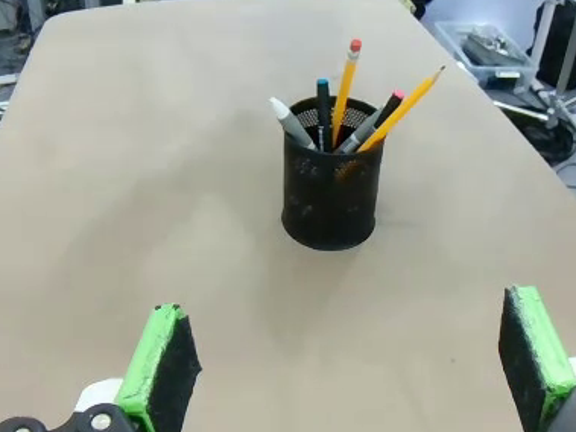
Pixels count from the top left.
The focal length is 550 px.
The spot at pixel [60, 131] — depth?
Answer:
57.0 centimetres
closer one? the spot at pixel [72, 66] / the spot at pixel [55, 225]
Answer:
the spot at pixel [55, 225]
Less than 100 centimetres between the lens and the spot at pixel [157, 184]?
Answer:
yes
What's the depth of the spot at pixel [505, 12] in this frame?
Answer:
312.1 centimetres
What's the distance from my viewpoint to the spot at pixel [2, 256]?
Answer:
43.4 centimetres
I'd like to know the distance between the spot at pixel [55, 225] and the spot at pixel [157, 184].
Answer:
10.3 centimetres
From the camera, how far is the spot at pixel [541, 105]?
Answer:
230.4 centimetres
